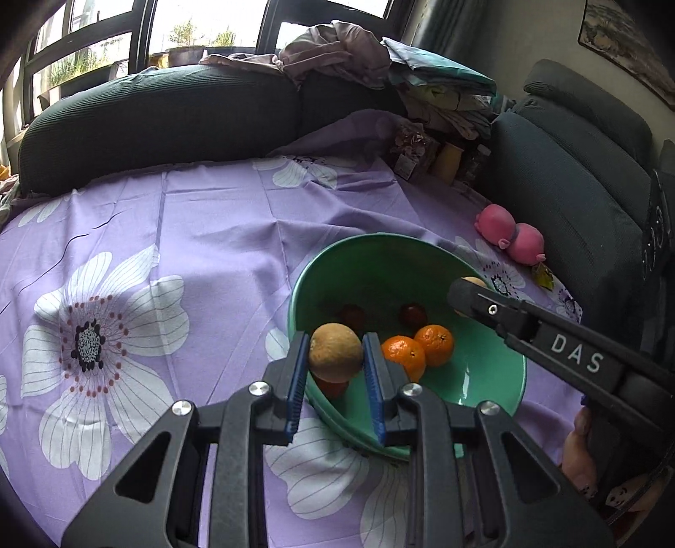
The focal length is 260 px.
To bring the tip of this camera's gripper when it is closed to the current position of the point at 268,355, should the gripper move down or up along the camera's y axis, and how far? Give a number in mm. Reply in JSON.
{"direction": "down", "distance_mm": 26}

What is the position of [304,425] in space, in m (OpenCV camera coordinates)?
(-0.023, 0.101, 0.154)

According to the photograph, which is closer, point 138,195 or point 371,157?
point 138,195

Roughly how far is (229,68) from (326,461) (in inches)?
26.88

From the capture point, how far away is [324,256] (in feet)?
0.690

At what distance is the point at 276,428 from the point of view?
0.217 feet

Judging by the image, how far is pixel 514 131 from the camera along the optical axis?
57.9cm

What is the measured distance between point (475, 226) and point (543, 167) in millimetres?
343

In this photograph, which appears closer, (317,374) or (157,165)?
(317,374)

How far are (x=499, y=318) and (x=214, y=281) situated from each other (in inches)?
8.97

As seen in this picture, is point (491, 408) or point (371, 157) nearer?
point (491, 408)

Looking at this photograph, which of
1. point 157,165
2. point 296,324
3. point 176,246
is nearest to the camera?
point 296,324

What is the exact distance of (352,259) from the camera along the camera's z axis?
0.795 ft

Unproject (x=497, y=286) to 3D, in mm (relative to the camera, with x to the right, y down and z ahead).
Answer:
(275, 18, 389)

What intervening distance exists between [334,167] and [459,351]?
1.316 feet

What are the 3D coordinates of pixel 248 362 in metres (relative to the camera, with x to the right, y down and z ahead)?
(-0.070, 0.067, 0.185)

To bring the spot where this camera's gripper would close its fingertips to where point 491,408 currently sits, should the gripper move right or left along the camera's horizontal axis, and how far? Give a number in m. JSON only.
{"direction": "right", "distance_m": 0.048}

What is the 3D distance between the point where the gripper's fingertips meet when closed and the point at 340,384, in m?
0.077

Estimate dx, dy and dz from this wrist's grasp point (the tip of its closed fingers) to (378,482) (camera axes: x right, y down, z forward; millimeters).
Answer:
(27, 105, 3)

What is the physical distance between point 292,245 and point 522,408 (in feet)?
1.116

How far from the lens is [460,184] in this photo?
0.639 m

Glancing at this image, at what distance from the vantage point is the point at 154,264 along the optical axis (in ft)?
0.720

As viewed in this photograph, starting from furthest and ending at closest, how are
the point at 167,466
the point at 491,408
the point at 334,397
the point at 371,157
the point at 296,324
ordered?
the point at 371,157 > the point at 334,397 > the point at 296,324 > the point at 491,408 > the point at 167,466

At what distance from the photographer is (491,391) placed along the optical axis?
0.186 m

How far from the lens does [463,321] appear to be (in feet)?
0.826

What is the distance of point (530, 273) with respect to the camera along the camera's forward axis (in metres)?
0.477

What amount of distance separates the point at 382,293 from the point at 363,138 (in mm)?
427
